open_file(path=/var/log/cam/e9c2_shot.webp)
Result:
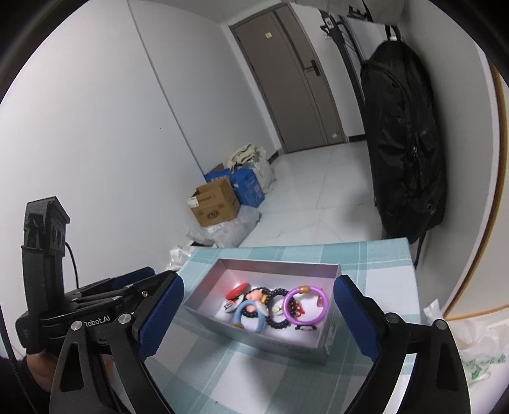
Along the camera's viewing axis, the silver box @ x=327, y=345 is 15.7cm out.
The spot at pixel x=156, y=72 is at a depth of 96.9cm.
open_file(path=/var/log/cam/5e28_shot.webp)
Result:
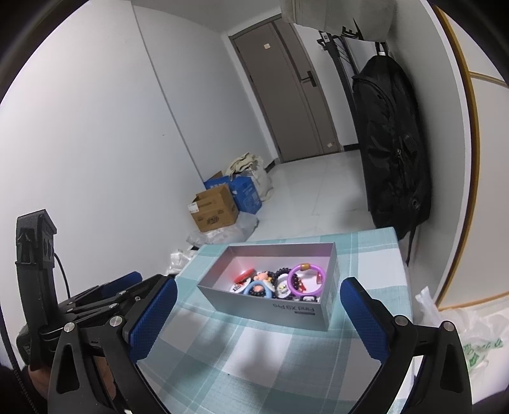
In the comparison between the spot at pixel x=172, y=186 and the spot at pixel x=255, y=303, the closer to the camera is the spot at pixel x=255, y=303.
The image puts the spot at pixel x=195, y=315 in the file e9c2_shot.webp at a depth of 22.5cm.
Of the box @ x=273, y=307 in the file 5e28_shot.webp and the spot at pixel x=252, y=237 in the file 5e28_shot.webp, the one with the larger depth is the spot at pixel x=252, y=237 in the file 5e28_shot.webp.
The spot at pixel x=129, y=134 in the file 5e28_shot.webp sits 91.2cm from the camera.
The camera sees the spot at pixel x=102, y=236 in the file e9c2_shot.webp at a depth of 76.5cm.
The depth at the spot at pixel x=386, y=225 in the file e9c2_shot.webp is 42.0cm.
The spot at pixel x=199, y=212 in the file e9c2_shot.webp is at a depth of 120.9cm.
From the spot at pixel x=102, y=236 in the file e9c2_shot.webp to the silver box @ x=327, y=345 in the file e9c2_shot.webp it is 106.4cm.
